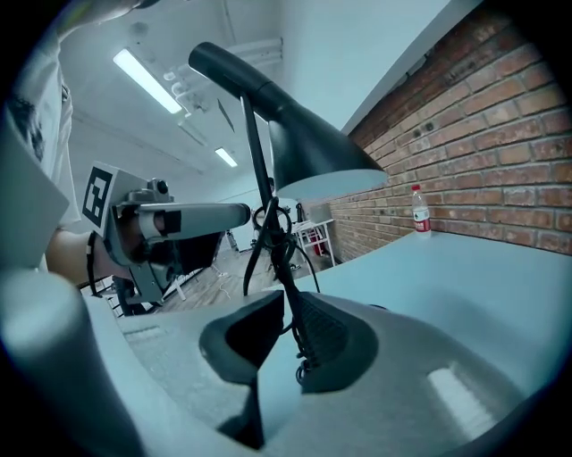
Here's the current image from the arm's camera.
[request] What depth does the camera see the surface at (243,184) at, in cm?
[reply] 427.0
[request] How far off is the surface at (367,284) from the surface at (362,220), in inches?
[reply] 33.9
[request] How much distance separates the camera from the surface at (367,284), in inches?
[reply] 13.8
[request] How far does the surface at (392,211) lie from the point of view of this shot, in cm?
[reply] 69.9
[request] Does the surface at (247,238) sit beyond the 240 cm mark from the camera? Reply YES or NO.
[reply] YES
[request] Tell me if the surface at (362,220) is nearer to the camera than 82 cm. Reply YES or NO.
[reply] NO
